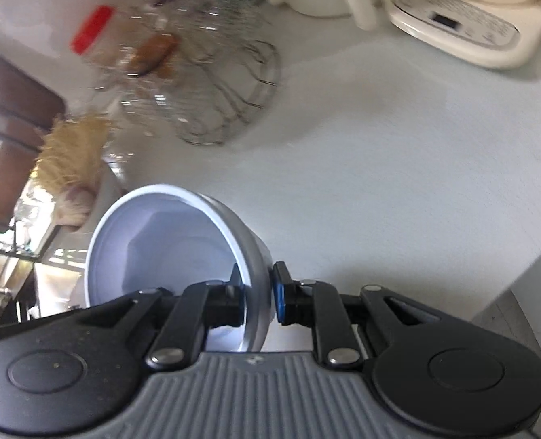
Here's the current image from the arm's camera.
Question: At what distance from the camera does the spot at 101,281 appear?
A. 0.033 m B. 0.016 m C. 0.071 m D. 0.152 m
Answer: D. 0.152 m

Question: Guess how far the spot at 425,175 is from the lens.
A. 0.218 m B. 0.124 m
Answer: A. 0.218 m

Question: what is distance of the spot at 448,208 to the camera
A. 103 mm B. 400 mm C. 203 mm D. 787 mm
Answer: C. 203 mm

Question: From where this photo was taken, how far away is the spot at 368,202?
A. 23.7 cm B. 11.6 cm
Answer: A. 23.7 cm

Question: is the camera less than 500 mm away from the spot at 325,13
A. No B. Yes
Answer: B. Yes

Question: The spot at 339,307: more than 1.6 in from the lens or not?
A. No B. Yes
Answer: B. Yes

